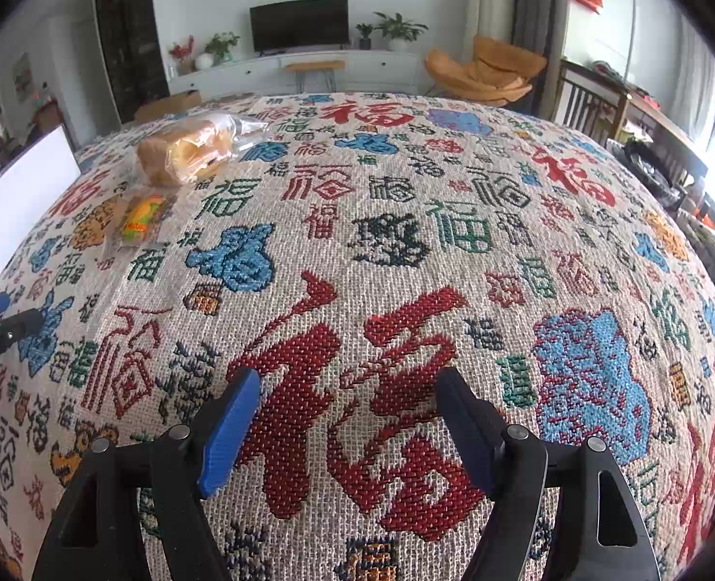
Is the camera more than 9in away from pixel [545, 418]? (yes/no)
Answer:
no
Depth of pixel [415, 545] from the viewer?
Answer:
approx. 7.6cm
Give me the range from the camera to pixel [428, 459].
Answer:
approx. 9.9cm
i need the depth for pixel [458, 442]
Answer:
approx. 8.4cm
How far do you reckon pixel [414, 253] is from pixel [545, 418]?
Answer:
approx. 11.4cm
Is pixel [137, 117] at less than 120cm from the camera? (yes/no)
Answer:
no
